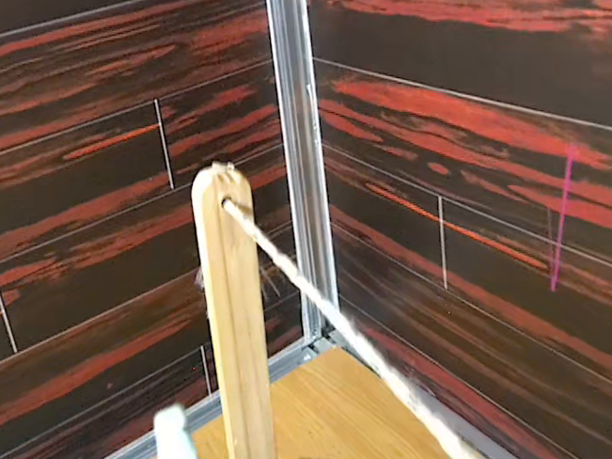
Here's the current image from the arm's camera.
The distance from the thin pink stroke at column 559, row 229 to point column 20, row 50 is 55.1 centimeters.
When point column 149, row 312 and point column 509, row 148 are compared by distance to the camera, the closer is point column 509, row 148.
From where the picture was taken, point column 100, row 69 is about 68.0 centimeters away.
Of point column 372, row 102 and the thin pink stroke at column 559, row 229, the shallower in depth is the thin pink stroke at column 559, row 229.
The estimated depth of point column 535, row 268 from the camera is 64.8 centimeters.
